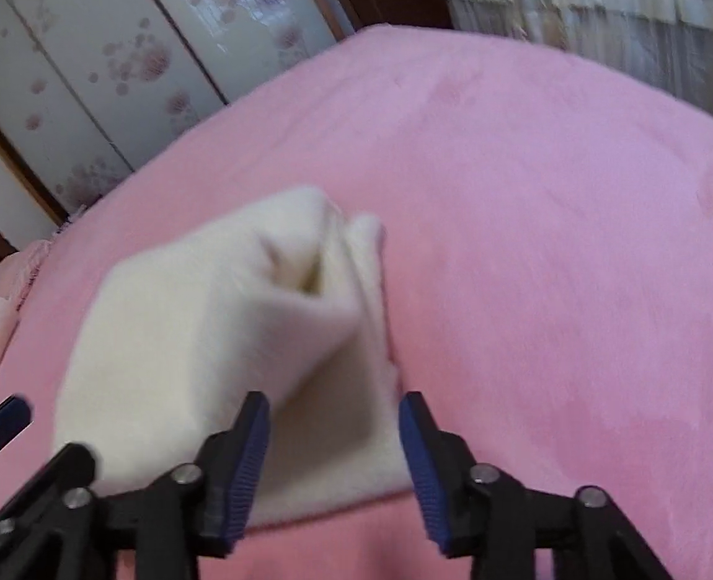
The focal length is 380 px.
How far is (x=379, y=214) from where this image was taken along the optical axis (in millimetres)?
329

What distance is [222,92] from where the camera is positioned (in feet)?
5.76

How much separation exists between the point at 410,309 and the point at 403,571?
0.16 metres

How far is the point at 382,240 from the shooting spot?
30.4 cm

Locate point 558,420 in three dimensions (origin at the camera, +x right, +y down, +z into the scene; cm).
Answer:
(10.0, 6.3, 15.8)

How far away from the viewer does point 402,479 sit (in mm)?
170

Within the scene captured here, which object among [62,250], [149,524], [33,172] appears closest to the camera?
[149,524]

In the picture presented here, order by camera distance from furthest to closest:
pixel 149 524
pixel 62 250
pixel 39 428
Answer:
pixel 62 250, pixel 39 428, pixel 149 524

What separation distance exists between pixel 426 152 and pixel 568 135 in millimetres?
147

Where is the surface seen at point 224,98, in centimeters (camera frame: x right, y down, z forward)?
(-70.1, -104.6, 178.1)

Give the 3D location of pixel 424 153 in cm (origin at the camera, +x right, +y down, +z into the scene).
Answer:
(7.1, -14.1, 37.1)

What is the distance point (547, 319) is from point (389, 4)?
269.4cm

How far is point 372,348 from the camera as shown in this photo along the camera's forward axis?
0.714 ft

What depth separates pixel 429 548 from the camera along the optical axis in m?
0.14

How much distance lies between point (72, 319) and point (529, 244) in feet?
2.35

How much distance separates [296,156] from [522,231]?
1.237 feet

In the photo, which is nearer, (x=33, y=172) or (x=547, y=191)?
(x=547, y=191)

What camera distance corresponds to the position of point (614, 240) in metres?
0.21

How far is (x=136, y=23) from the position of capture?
1.36 m

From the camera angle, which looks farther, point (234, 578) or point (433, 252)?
point (433, 252)

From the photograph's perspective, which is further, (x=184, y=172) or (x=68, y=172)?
(x=68, y=172)

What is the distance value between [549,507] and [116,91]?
233.2cm

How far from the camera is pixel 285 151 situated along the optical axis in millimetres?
558
